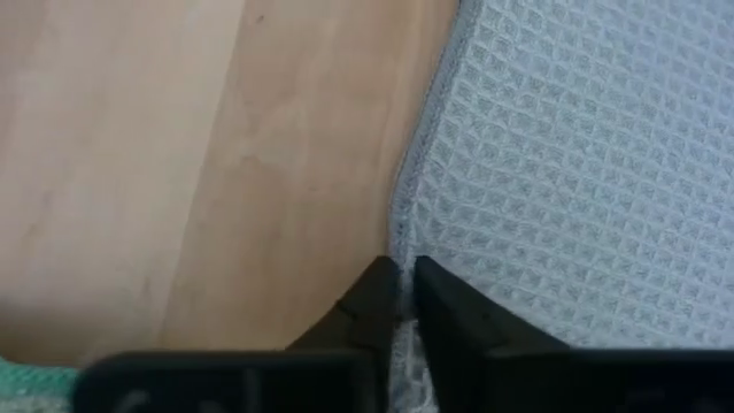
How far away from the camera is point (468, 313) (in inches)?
2.75

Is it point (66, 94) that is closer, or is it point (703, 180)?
point (66, 94)

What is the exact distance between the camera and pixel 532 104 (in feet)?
0.374

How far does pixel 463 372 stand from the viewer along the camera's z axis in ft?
0.220

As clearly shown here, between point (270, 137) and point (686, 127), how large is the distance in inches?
5.44

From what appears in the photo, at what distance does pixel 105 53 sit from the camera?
96mm

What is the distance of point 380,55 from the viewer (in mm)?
110

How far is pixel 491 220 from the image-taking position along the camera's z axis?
111mm

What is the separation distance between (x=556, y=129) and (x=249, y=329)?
0.355 feet

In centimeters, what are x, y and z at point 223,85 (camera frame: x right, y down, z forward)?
(-3.9, -3.3, 10.1)

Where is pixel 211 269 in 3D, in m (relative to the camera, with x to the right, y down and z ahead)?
(-0.041, 0.017, 0.098)

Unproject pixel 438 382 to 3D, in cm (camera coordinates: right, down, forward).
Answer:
(1.6, 4.0, 8.3)

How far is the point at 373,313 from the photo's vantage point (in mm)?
70

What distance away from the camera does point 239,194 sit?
10.0cm

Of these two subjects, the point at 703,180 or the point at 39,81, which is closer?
the point at 39,81

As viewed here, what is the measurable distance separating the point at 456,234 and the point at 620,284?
2.37 inches

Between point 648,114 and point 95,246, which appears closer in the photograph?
point 95,246

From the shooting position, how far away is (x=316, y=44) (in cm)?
10.7

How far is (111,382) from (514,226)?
0.104 metres

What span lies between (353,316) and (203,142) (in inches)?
2.50
